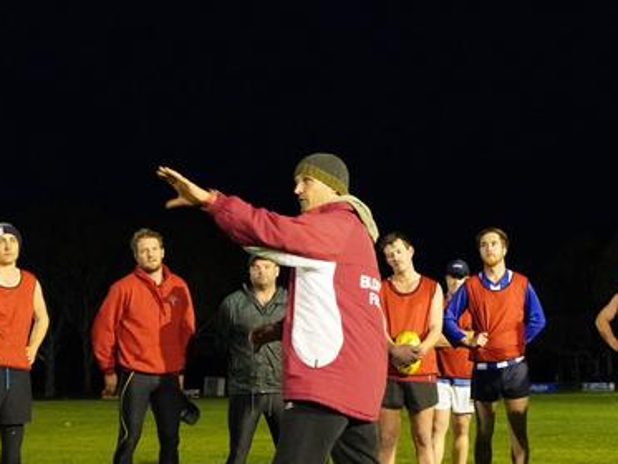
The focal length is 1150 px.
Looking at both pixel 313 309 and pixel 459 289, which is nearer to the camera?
pixel 313 309

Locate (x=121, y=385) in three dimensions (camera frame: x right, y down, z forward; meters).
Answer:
(-1.63, 1.33, 10.12)

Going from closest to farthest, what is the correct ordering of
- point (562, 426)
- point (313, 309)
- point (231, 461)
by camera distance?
point (313, 309) → point (231, 461) → point (562, 426)

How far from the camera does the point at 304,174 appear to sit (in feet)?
19.6

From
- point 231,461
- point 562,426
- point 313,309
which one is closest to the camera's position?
point 313,309

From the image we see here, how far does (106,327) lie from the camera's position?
1028 cm

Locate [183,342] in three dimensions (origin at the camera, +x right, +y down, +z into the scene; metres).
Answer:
(-1.12, 0.98, 10.34)

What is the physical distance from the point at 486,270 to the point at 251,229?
19.0 ft

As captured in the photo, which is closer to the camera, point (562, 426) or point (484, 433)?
point (484, 433)

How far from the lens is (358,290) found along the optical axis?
5.77 meters

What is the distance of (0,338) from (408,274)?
11.6 ft

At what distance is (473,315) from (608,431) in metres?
11.6

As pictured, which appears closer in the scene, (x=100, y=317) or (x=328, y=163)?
(x=328, y=163)

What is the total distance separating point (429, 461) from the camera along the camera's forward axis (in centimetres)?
996

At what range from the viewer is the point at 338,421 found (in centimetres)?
568

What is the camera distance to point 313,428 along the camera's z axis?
5.62 metres

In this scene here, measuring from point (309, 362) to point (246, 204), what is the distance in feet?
2.83

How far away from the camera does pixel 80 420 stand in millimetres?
29170

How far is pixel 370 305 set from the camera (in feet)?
19.1

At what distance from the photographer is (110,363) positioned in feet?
33.8

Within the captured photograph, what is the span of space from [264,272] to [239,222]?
492 centimetres

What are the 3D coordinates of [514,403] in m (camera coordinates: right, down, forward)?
(1.87, 1.56, 10.35)

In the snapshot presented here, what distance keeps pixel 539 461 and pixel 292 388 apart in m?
10.2
